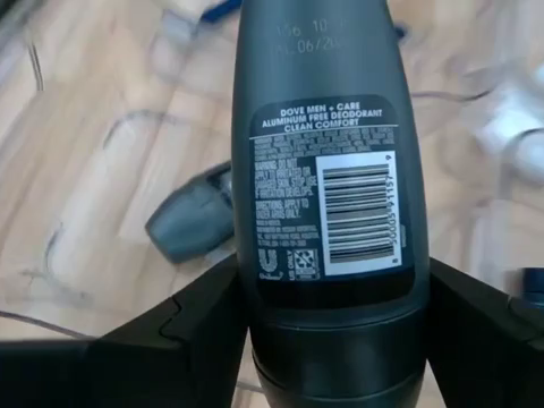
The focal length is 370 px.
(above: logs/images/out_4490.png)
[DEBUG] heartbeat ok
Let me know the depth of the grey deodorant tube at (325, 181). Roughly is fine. Looking through the camera, the grey deodorant tube at (325, 181) is about 7cm away.
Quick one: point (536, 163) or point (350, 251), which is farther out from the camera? Of point (350, 251) and point (536, 163), the one farther from the camera is point (536, 163).
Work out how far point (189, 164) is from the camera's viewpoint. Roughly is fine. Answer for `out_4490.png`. Point (189, 164) has a depth from the camera of 28cm.
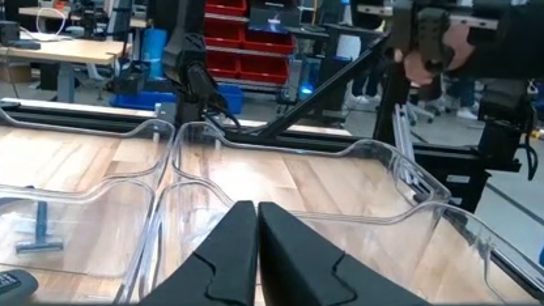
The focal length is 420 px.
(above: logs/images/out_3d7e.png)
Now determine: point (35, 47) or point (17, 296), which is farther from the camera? Of point (35, 47) and point (17, 296), the more remote from the camera is point (35, 47).
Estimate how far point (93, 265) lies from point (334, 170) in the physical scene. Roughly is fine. The direct distance between point (334, 170) and point (93, 265) works out to 45cm.
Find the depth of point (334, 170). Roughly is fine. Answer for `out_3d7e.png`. The scene depth at point (334, 170) is 73cm.
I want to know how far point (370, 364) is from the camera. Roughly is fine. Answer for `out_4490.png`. From where the picture was taken, point (370, 364) is about 7cm away.
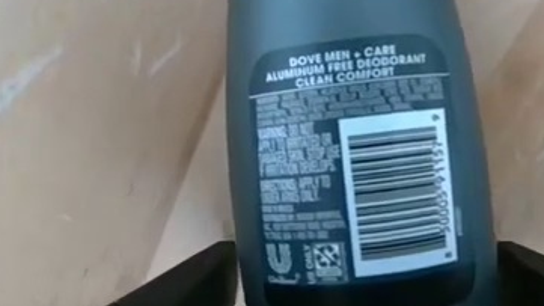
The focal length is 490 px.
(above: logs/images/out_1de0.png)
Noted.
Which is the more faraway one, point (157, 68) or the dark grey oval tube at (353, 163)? Seen from the camera, of point (157, 68) and the dark grey oval tube at (353, 163) the further one is point (157, 68).
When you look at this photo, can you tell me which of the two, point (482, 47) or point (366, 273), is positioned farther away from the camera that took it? Of point (482, 47) and point (366, 273), the one with the larger depth is point (482, 47).
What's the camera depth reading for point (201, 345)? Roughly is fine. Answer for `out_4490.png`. Point (201, 345) has a depth from the camera of 7cm.
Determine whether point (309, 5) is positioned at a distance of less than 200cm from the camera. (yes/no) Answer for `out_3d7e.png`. No.
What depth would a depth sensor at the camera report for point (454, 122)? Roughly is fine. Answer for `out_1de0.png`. Seen from the camera, point (454, 122) lies at a depth of 7cm.
